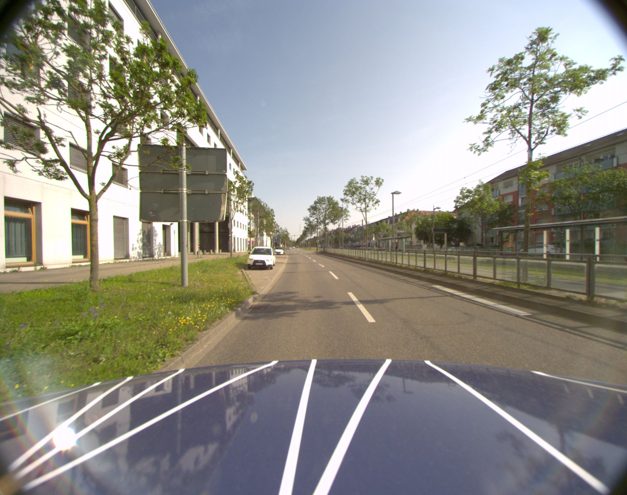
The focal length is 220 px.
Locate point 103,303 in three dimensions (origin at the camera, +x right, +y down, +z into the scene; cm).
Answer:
(-490, 124, 511)

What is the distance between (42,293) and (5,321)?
2200mm

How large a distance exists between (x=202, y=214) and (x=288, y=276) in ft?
20.7

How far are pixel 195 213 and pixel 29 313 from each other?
13.8ft

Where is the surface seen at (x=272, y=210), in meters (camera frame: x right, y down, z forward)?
(-5.84, -5.37, 30.34)

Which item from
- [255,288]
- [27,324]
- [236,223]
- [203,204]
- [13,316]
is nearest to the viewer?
[27,324]

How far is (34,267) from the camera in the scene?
398 inches

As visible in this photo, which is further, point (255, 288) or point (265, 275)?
point (265, 275)

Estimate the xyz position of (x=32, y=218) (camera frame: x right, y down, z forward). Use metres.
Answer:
(-12.97, -1.45, 10.12)

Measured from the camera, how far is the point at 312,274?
41.2ft

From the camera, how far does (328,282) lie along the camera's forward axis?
9941mm

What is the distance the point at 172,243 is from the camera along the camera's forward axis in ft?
70.0

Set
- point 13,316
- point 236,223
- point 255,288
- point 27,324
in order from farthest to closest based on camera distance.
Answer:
1. point 236,223
2. point 255,288
3. point 13,316
4. point 27,324

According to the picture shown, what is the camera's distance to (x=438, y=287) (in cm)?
795

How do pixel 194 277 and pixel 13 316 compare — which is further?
pixel 194 277

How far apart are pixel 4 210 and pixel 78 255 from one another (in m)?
4.16

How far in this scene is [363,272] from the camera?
1289cm

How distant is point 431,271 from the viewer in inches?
381

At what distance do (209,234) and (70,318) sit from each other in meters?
42.8

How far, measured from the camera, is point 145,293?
6421 millimetres

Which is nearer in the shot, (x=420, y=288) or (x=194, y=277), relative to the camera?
(x=420, y=288)

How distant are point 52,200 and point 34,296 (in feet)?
28.1

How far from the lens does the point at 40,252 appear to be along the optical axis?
10275mm
